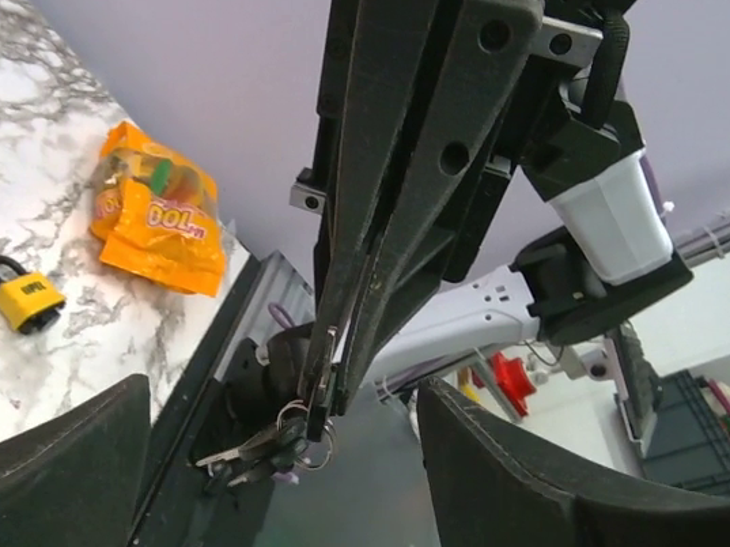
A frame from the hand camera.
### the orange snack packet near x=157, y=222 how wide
about 142 millimetres

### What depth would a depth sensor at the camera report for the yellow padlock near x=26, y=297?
about 426 millimetres

